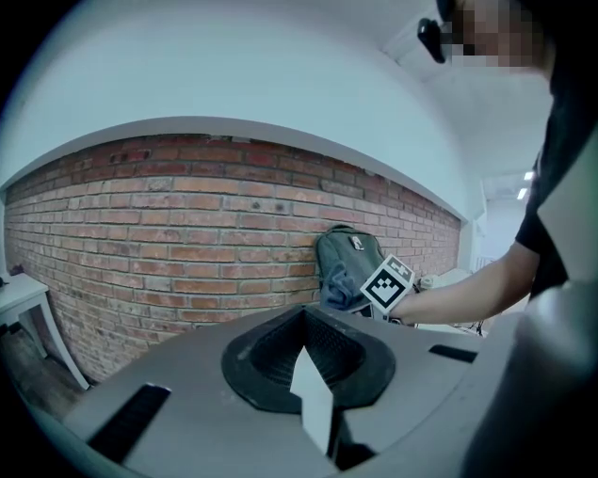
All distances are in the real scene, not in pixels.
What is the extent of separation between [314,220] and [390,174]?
0.447 m

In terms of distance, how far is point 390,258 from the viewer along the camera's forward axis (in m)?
0.242

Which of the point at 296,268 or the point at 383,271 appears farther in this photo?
the point at 296,268

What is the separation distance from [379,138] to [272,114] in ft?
1.393

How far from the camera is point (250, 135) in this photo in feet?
1.286

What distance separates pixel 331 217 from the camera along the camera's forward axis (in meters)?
0.580

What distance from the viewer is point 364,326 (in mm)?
74

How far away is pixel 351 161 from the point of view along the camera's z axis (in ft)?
1.712

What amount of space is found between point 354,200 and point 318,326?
62.8 centimetres

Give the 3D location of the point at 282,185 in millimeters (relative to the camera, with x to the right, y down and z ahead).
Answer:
(-59, -196, 503)

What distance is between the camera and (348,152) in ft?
1.514

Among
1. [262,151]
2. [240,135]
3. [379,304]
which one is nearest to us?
[379,304]

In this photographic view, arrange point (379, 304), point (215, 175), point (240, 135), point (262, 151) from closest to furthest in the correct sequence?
1. point (379, 304)
2. point (240, 135)
3. point (215, 175)
4. point (262, 151)

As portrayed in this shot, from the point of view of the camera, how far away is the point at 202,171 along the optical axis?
40.4 cm

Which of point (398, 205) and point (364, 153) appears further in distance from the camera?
point (398, 205)

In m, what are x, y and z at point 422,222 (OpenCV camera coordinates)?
(0.911, -0.121, 0.851)

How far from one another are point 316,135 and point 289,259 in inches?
17.08

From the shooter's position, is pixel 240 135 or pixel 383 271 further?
pixel 240 135

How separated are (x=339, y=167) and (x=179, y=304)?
841 millimetres

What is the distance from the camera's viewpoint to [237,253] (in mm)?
464

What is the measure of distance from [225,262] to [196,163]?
0.364 metres

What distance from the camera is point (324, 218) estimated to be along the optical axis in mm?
569

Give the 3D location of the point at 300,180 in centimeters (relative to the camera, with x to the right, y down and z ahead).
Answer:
(0.7, -22.8, 52.4)
